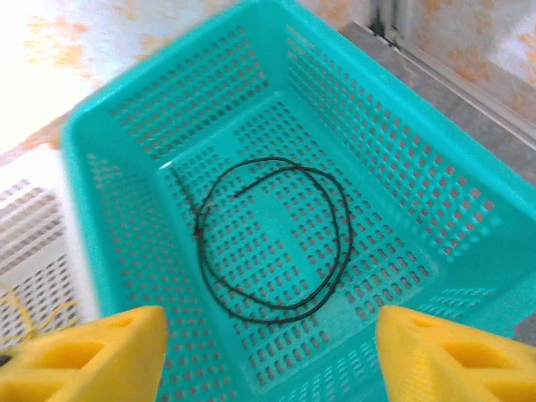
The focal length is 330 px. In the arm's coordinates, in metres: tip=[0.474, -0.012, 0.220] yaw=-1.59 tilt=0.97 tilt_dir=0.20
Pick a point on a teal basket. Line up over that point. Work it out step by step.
Teal basket: pixel (263, 81)
Spot straight below the gripper: (347, 351)
Gap right in the image ≈ -0.065 m
Gap up in the image ≈ 0.291 m
Image right, in the arm's axes = (cos(yaw), sin(yaw)) = (cos(-1.59), sin(-1.59)) = (-0.019, -1.000)
Image up, in the arm's axes = (-sin(yaw), cos(yaw)) = (1.000, -0.019)
Move = gap right × image right + gap up × image up = -0.065 × (-0.019, -1.000) + 0.291 × (1.000, -0.019) = (0.292, 0.059) m
New position = tip + move = (0.474, -0.012) + (0.292, 0.059) = (0.766, 0.047) m
Distance to move = √(0.292² + 0.059²) = 0.298 m
Lined up to begin with (within 0.02 m)? 0.298 ≥ 0.02, so no
